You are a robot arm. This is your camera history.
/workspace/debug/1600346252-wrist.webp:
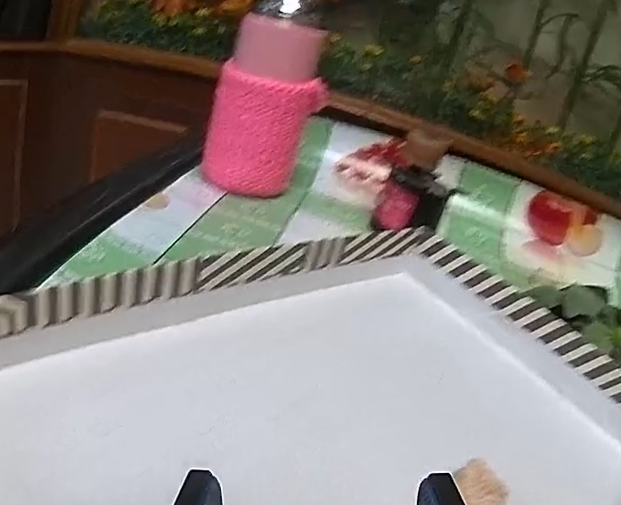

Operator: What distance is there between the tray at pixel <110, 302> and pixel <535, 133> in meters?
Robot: ~1.22 m
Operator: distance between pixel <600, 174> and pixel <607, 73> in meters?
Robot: ~0.26 m
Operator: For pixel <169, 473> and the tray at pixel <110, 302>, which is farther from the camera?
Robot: The tray at pixel <110, 302>
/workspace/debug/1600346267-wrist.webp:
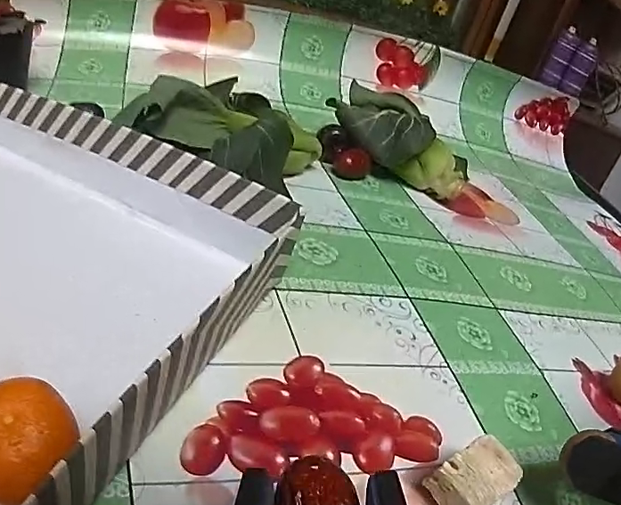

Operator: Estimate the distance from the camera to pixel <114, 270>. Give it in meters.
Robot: ~0.22 m
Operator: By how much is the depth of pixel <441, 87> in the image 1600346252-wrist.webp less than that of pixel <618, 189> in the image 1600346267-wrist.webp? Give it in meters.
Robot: 0.34 m
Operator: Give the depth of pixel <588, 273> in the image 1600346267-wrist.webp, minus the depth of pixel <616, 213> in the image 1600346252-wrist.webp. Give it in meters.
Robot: -0.80 m
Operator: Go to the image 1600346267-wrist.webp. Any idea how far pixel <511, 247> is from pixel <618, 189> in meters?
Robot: ~1.50 m
